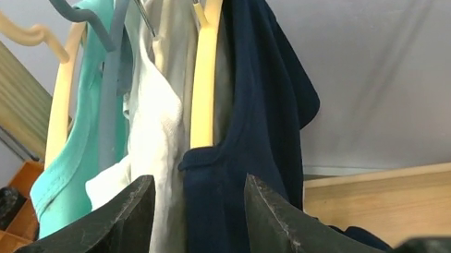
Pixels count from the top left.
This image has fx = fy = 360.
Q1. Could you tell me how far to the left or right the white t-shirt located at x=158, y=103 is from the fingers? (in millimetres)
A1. Maybe 23 millimetres to the left.

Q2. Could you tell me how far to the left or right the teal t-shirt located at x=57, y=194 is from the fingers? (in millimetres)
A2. Maybe 76 millimetres to the left.

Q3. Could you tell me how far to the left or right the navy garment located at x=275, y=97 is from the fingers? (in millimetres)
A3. Maybe 87 millimetres to the right.

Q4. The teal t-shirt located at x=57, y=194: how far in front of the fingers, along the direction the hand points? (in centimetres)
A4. Roughly 2.0 centimetres ahead of the tips.

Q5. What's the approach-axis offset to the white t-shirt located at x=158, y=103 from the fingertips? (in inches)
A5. Roughly 2.5 inches.

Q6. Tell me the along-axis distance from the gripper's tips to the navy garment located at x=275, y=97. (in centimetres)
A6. Roughly 23.1 centimetres ahead of the tips.

